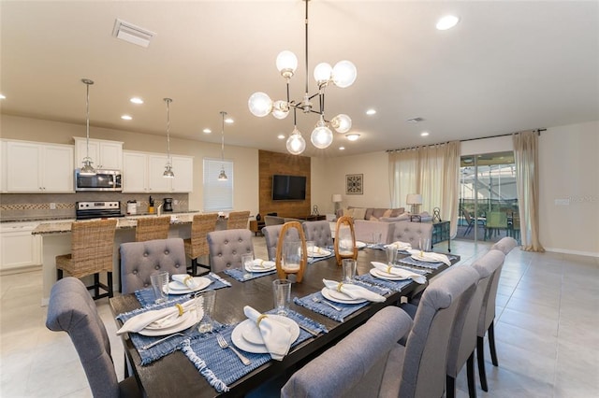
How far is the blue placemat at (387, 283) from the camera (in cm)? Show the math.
Edges: (356, 278), (407, 286)
True size ≈ 33.0 cm
Size in pixels = sqrt((407 - 356)^2 + (286 - 278)^2) = 52 px
Focal length ≈ 260 px
Depth = focal length * true size / size in pixels = 260 * 33.0 / 52 = 165.0 cm
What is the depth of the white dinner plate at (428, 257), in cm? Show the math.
Edges: (410, 255), (446, 258)
True size ≈ 30.0 cm
Size in pixels = sqrt((446 - 410)^2 + (258 - 255)^2) = 36 px
Depth = focal length * true size / size in pixels = 260 * 30.0 / 36 = 216.7 cm
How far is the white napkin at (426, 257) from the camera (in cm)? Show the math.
Edges: (409, 253), (450, 260)
True size ≈ 34.6 cm
Size in pixels = sqrt((450 - 409)^2 + (260 - 253)^2) = 42 px
Depth = focal length * true size / size in pixels = 260 * 34.6 / 42 = 214.2 cm
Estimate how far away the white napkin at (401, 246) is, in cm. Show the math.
Edges: (389, 244), (412, 248)
True size ≈ 23.2 cm
Size in pixels = sqrt((412 - 389)^2 + (248 - 244)^2) = 23 px
Depth = focal length * true size / size in pixels = 260 * 23.2 / 23 = 262.3 cm
